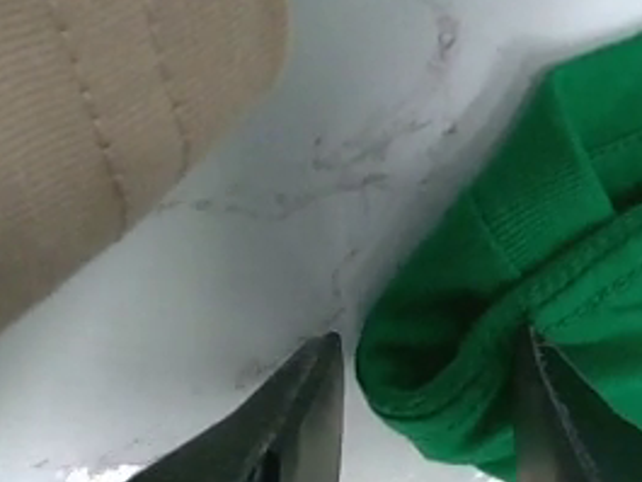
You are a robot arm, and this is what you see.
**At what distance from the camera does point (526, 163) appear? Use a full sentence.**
Seen from the camera, point (526, 163) lies at a depth of 14.4 centimeters.

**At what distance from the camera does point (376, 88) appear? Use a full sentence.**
Seen from the camera, point (376, 88) lies at a depth of 14.4 centimeters.

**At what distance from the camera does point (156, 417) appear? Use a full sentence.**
Seen from the camera, point (156, 417) lies at a depth of 15.1 centimeters.

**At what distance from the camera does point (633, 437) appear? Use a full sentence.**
Seen from the camera, point (633, 437) lies at a depth of 9.9 centimeters.

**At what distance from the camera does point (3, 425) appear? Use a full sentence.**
Seen from the camera, point (3, 425) lies at a depth of 14.6 centimeters.

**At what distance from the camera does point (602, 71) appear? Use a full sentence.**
Seen from the camera, point (602, 71) lies at a depth of 14.7 centimeters.

